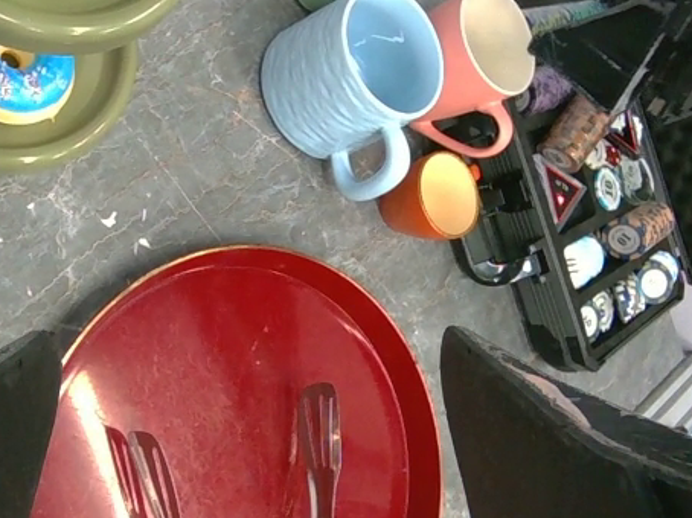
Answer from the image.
Prompt: Is the orange cup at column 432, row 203 to be moved right or left in the image to line up with the gripper, which stays still?
a: left
b: right
Response: a: left

Prompt: To bring the blue mug to the red plate at column 243, row 323, is the motion to the right or to the left in the image?
a: left
b: right
Response: a: left

Prompt: In the displayed image, does the blue mug lie down or up relative to the red plate at column 243, row 323?
a: up
b: down
Response: a: up

Prompt: Say whether the red plate at column 243, row 323 appears up or down from the orange cup in the image.
a: down
b: up
Response: a: down

